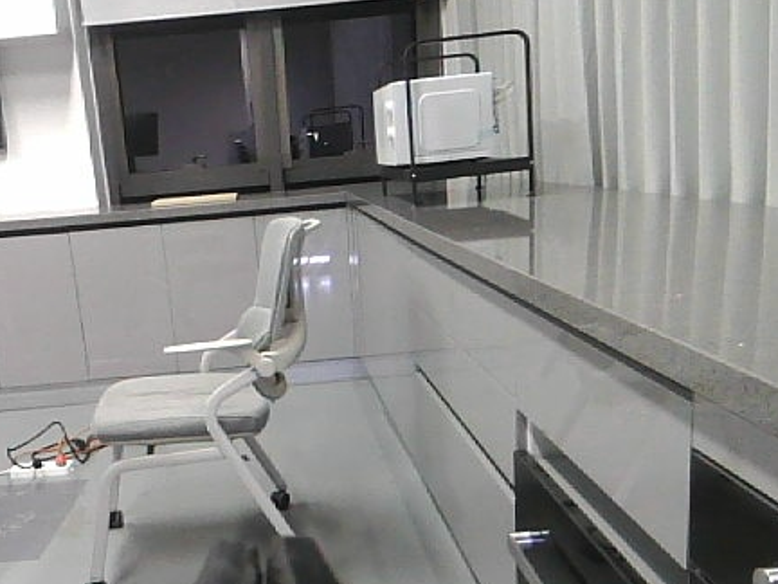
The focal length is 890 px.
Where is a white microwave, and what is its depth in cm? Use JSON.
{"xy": [454, 121], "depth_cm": 267.2}
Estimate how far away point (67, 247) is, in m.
3.930
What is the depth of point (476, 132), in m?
2.691
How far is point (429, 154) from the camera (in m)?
2.685
